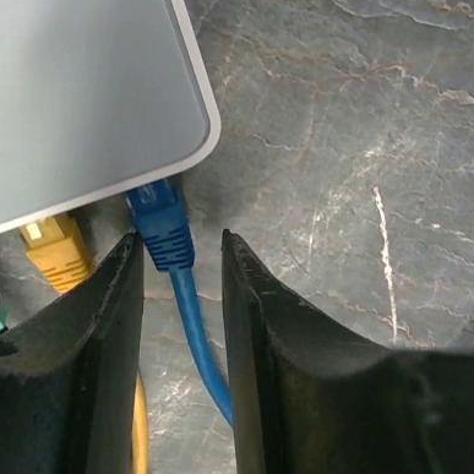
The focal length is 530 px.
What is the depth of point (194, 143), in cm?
12.0
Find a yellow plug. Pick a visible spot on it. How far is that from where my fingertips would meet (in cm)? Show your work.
Where the fingertips would meet: pixel (182, 248), depth ≈ 14.9 cm
Yellow plug: pixel (56, 250), depth ≈ 13.7 cm
Forward = object depth - fingertip depth = 13.7 - 14.9 = -1.2 cm
Right of the fingertips ≈ -3.2 cm
Down from the fingertips ≈ -0.1 cm
Straight-line distance = √(forward² + right² + down²) = √((-1.2)² + (-3.2)² + (-0.1)²) = 3.4 cm
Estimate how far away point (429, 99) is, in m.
0.144
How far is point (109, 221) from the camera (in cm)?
15.1
